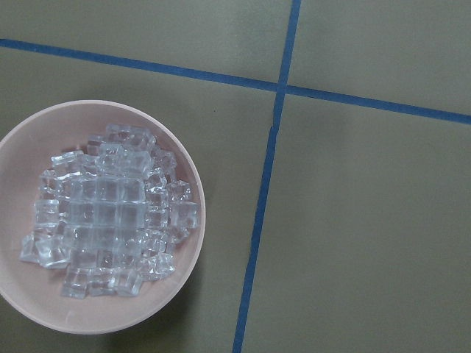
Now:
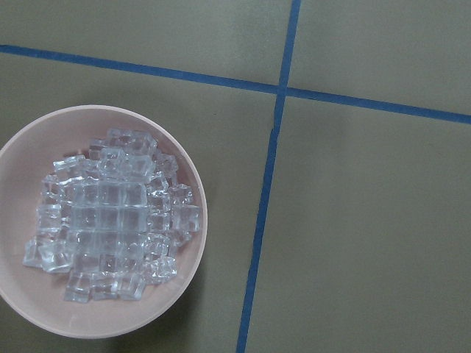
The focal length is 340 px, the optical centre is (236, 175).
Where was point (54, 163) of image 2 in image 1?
[52, 158]
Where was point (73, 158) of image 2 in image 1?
[71, 153]
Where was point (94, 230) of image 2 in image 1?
[92, 226]
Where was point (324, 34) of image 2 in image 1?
[324, 33]
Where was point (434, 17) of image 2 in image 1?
[435, 16]
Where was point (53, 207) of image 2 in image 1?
[51, 202]
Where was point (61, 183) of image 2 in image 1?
[59, 178]
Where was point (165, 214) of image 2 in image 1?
[163, 210]
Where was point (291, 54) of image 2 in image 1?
[291, 52]
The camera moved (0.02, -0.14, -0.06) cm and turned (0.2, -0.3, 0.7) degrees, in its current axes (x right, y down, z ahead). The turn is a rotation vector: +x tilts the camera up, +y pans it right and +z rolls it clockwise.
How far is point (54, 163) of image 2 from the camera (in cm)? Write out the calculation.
In image 1: (52, 158)
Lens distortion: small
Corrected for the turn = (52, 158) rotated by (-0.2, 0.3, -0.7) degrees = (54, 161)
Parallax in y = 161 − 163 = -2 px, too small to triangulate
Depth by eye ≈ 33.4 cm
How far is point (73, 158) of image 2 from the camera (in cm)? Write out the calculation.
In image 1: (71, 153)
Lens distortion: small
Corrected for the turn = (71, 153) rotated by (-0.2, 0.3, -0.7) degrees = (73, 156)
Parallax in y = 156 − 158 = -2 px, too small to triangulate
Depth by eye ≈ 34.2 cm
